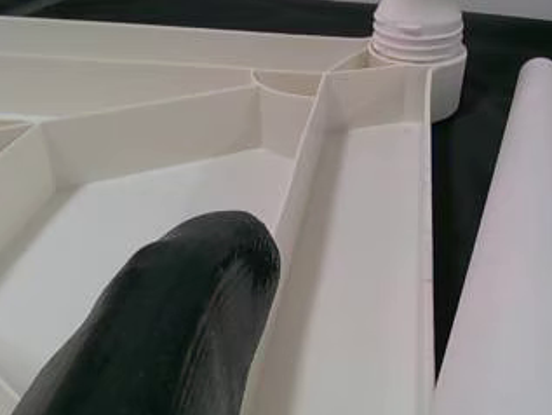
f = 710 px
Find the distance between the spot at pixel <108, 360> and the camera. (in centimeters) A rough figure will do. 7 cm.
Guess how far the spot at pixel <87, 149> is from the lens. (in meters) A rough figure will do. 0.31 m.
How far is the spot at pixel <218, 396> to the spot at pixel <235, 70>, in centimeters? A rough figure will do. 29 cm.
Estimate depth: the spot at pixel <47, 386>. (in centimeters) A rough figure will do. 7 cm.
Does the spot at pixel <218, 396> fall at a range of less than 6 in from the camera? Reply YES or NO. YES.
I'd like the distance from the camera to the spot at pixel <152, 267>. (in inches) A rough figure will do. 3 in.
